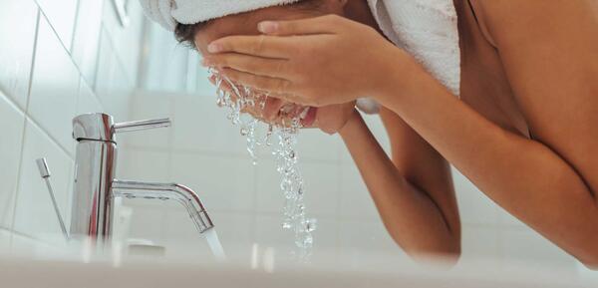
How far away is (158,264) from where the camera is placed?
0.80 feet

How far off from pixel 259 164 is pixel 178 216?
9.4 inches

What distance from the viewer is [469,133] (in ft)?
1.97

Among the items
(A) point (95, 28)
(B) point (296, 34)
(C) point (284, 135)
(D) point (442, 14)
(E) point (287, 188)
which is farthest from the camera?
(E) point (287, 188)

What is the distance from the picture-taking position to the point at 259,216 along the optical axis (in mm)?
1534

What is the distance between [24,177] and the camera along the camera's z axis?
707 millimetres

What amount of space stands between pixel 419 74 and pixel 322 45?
11 centimetres

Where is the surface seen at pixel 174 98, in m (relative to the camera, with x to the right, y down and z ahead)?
(-0.32, -0.12, 1.57)

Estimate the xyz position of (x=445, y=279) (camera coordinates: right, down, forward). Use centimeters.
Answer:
(6, 6, 26)

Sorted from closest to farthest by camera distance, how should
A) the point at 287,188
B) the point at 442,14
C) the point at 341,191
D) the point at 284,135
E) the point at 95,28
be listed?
the point at 442,14, the point at 284,135, the point at 95,28, the point at 287,188, the point at 341,191

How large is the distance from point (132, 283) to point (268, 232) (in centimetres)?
129

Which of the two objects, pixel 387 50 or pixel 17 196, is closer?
pixel 387 50

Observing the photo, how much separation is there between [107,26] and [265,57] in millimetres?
718

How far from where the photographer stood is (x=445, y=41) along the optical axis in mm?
681

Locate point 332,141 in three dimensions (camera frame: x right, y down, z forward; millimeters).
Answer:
(88, -8, 1604)

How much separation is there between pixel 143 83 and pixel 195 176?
0.30 meters

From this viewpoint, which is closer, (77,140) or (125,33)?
(77,140)

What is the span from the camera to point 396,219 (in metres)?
0.89

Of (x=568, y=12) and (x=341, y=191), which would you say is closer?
(x=568, y=12)

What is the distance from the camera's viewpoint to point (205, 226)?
0.75 m

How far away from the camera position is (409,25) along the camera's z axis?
689mm

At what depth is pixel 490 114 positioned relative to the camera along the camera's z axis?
0.78 m

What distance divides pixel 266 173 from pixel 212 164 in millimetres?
138
